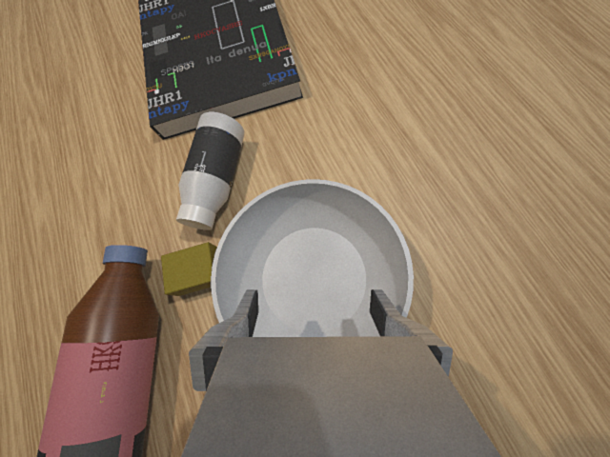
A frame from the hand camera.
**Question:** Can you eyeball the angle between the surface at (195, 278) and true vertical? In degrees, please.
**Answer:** 90

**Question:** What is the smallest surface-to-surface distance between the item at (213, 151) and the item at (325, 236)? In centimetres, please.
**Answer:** 2.8

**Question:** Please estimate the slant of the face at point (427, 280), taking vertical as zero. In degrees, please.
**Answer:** 90

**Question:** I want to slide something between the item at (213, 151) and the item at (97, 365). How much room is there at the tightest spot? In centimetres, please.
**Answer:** 3.3

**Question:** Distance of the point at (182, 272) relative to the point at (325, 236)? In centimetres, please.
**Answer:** 12.3

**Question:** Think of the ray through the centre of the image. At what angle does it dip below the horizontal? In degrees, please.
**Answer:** 72

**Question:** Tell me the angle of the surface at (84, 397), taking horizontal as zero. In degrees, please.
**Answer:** 20

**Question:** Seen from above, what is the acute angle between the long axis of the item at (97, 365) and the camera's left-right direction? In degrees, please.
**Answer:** 88

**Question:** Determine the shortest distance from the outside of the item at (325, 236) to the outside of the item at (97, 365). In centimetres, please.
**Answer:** 5.5

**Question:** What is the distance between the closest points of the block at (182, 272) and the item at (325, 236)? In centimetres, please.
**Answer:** 1.2

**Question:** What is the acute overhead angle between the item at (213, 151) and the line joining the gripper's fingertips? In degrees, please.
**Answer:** 80

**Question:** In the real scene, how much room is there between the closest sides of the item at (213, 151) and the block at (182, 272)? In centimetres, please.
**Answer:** 1.3

